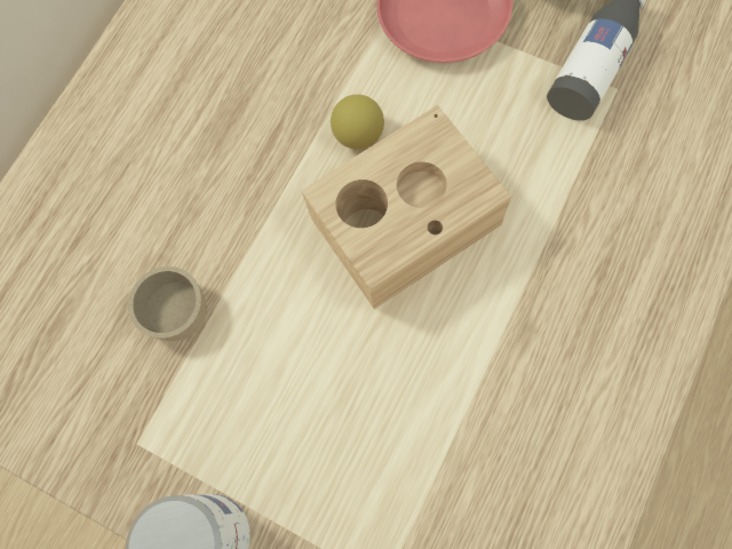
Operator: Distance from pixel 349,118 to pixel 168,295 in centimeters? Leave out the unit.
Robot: 25.0
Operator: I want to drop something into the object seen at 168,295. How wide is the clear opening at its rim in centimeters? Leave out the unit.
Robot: 6.1
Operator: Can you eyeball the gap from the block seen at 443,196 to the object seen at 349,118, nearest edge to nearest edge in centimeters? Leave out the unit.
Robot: 2.4
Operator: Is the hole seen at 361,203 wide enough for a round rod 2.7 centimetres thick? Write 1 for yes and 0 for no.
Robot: 1
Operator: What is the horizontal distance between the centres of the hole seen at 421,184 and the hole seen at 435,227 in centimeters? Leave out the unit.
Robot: 4.4
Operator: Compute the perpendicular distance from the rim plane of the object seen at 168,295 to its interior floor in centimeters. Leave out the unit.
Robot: 2.8
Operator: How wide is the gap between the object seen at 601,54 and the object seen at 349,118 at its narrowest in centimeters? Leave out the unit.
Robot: 16.8
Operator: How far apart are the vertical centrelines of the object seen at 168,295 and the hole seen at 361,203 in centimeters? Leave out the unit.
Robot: 20.6
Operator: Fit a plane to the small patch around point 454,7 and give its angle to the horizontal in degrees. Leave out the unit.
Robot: 0
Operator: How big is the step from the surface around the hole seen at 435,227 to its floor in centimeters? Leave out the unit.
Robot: 2.2
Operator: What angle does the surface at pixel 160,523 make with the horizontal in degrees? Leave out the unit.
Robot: 0
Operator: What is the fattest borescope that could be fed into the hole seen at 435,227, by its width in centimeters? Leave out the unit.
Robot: 1.4
